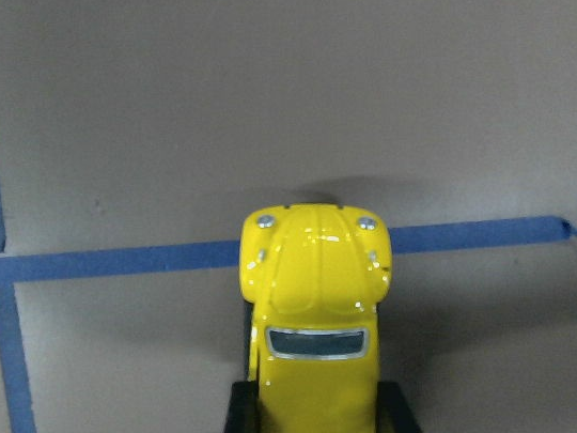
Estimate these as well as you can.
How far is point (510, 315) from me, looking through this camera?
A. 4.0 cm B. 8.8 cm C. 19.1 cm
C
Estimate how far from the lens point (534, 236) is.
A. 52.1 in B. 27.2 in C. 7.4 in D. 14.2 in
C
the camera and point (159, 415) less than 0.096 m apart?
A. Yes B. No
B
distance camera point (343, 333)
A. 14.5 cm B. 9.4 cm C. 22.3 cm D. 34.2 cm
A
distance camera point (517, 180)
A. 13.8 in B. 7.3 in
B
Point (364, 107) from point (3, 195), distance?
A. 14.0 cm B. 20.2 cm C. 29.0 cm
A
